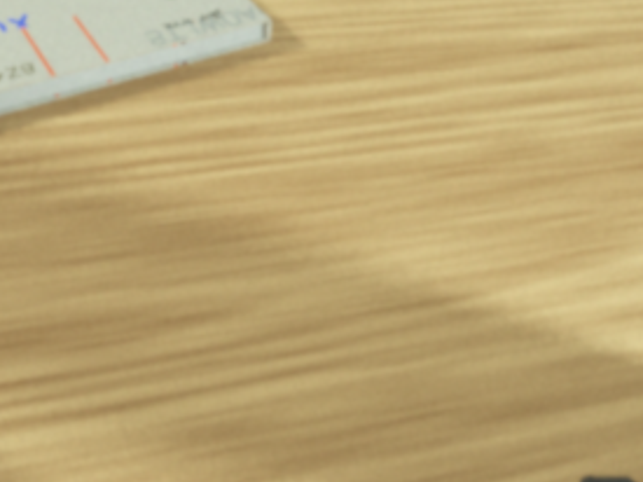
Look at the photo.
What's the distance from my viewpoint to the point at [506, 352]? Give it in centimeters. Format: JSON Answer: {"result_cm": 20.3}
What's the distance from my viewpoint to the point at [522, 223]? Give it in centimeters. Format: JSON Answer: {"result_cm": 24.1}
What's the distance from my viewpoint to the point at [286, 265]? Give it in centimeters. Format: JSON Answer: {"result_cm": 21.6}
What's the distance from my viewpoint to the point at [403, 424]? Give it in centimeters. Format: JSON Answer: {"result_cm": 18.3}
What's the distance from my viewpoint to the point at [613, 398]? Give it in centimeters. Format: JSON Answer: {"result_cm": 19.7}
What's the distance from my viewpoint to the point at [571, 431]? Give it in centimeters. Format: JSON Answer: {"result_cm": 18.8}
